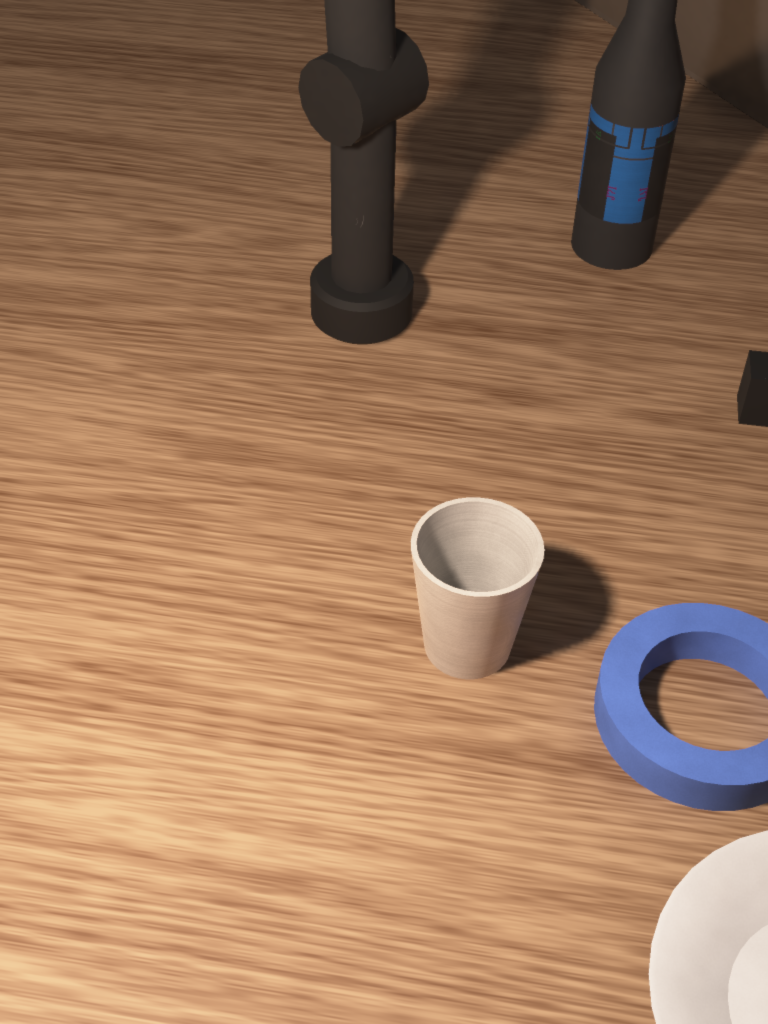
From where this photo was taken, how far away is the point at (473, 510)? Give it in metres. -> 0.731
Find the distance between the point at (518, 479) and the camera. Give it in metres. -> 0.854
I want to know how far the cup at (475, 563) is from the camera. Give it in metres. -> 0.754
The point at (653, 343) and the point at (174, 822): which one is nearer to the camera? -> point at (174, 822)
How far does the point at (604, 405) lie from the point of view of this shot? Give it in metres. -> 0.902
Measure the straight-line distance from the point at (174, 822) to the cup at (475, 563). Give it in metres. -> 0.209
